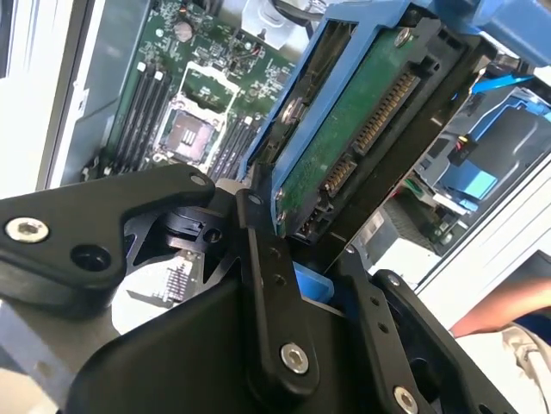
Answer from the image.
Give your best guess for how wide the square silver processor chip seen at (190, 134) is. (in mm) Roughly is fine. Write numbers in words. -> Forty-eight millimetres
